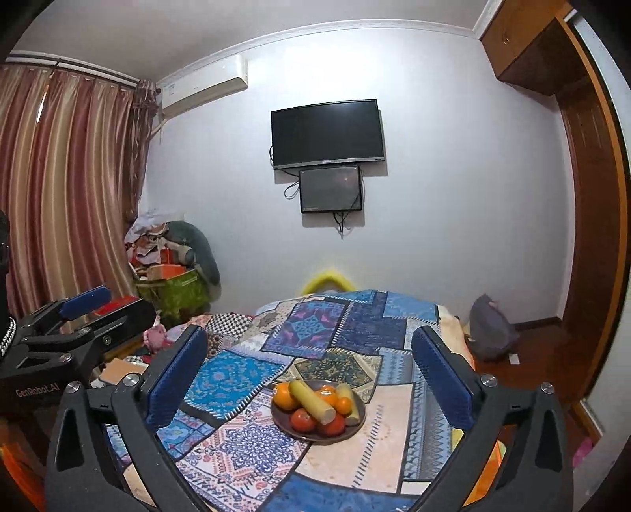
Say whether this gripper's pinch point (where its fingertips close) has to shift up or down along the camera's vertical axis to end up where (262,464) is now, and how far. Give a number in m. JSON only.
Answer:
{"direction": "down", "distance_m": 0.290}

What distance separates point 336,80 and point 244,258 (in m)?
1.473

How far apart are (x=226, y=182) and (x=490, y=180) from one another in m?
1.913

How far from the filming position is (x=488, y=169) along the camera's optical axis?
4.102ft

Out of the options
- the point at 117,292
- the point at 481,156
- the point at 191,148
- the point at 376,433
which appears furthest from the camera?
the point at 191,148

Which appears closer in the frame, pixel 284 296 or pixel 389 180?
pixel 389 180

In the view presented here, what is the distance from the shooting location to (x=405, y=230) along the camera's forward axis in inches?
58.47

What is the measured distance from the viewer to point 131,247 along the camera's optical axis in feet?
5.348

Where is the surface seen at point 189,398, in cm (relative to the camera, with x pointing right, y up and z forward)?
(-27.5, -31.9, 45.2)

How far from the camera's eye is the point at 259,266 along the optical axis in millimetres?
1761

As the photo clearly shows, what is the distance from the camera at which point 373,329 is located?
0.714 m

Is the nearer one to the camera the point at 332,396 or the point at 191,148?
the point at 332,396

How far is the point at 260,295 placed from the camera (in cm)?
180.8

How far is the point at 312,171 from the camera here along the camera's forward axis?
1.472m

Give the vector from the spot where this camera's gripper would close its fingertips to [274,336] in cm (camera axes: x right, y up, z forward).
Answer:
(-10.9, -20.4, 62.7)

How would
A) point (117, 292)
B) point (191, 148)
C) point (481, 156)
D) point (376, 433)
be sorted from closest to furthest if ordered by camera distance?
point (376, 433)
point (481, 156)
point (117, 292)
point (191, 148)

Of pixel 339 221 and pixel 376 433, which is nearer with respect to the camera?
pixel 376 433

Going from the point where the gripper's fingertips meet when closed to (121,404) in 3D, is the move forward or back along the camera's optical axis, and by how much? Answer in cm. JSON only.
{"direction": "back", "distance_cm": 8.2}

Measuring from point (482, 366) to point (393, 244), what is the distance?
1.028 meters

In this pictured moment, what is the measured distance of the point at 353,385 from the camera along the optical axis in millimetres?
524

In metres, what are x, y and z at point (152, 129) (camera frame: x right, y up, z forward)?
(-1.517, 1.281, 1.763)

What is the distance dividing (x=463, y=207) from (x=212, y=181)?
182.9 cm

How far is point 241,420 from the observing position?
0.404m

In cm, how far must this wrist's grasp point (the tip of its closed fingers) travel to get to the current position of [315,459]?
34.6

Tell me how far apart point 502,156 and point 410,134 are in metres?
0.724

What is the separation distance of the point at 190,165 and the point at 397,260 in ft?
5.792

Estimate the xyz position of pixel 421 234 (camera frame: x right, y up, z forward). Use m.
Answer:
(0.737, 0.174, 1.465)
